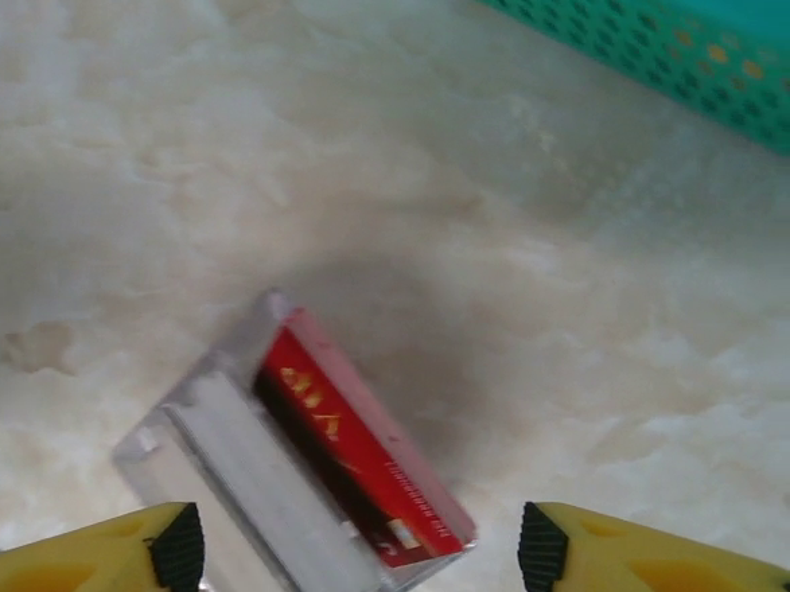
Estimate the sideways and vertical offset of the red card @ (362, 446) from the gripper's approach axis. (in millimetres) right by 1; down by 31
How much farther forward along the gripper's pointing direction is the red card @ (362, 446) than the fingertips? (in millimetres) 62
